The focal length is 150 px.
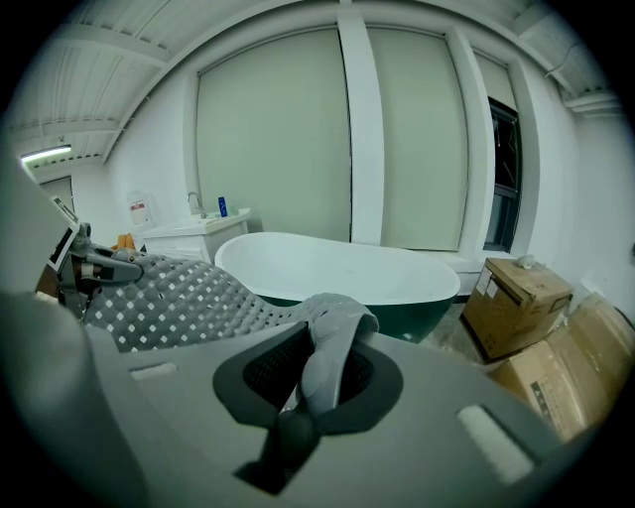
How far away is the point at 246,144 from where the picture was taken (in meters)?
1.006

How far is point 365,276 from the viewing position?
3.211ft

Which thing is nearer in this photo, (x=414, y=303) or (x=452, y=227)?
(x=414, y=303)

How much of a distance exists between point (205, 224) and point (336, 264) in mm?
831

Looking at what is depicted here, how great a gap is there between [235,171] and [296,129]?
0.612 m

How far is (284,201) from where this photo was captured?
3.765 ft

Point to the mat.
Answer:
(169, 294)

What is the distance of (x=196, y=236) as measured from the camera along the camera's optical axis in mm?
702

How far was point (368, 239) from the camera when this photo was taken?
38.81 inches

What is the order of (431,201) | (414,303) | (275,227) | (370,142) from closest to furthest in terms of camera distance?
(414,303), (370,142), (431,201), (275,227)

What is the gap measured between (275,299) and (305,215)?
835 millimetres

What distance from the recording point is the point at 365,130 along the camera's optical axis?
0.740 meters

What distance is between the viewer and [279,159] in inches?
40.30

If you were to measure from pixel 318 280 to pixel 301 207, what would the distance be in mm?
570

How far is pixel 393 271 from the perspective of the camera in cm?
90.6

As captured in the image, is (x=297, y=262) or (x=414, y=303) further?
(x=297, y=262)

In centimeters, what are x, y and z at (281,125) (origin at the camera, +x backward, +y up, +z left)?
(-91.8, 94.7, 26.7)

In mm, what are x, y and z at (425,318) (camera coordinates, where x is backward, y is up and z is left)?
(-479, -262, -419)
